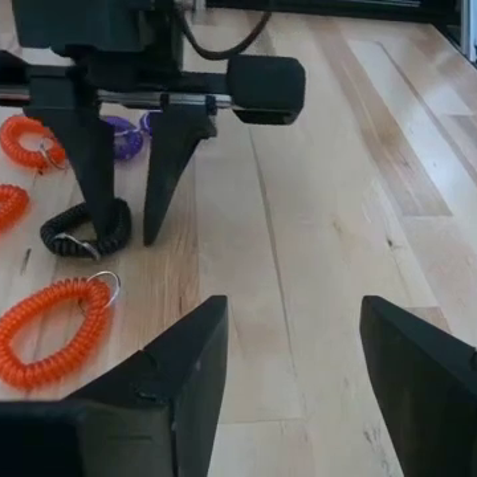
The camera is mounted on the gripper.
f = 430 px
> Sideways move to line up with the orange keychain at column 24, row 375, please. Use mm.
115 mm to the left
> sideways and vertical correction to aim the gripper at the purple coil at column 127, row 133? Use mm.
109 mm to the left and 23 mm up
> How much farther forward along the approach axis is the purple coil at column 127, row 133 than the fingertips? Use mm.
234 mm
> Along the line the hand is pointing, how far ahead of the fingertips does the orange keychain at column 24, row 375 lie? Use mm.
61 mm
